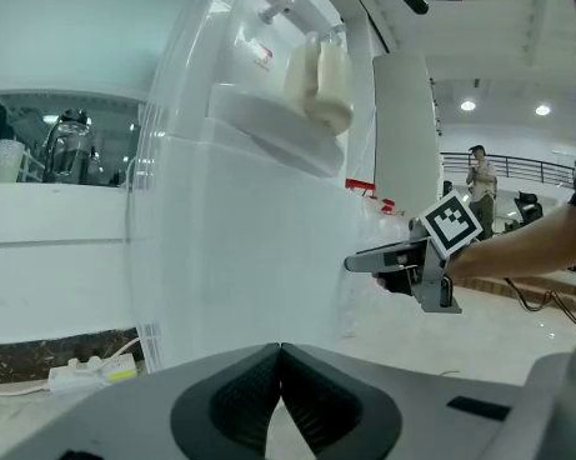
<question>How far away does the surface at (x=180, y=274) sit from the point where this was shot? Tell me briefly.</question>
<answer>The depth of the surface at (x=180, y=274) is 0.133m.</answer>
<question>What distance separates the surface at (x=407, y=353) from the camera? Tell me briefly.</question>
<answer>The camera is separated from the surface at (x=407, y=353) by 0.501m.</answer>
<question>In terms of distance to the camera, which is greater: the surface at (x=254, y=296) or the surface at (x=310, y=215)? Answer in a sentence.</question>
<answer>Of the surface at (x=254, y=296) and the surface at (x=310, y=215), the more remote from the camera is the surface at (x=310, y=215).</answer>
<question>What depth does the camera see the surface at (x=205, y=78) at? Answer in a sentence.</question>
<answer>From where the picture was taken, the surface at (x=205, y=78) is about 0.132m away.</answer>
<question>What is the depth value of the surface at (x=304, y=375)? Answer in a sentence.</question>
<answer>In camera coordinates, the surface at (x=304, y=375) has a depth of 0.076m.</answer>
